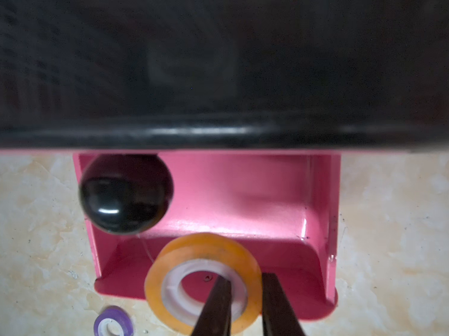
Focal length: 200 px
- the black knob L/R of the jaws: Left
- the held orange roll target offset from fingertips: 0.7 inches left, 0.9 inches up, 0.1 inches forward
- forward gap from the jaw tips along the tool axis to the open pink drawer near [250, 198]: 2.9 inches
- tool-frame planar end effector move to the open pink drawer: 0.2 inches right, 0.0 inches up
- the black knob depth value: 2.7 inches
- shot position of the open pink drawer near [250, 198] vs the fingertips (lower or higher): Higher
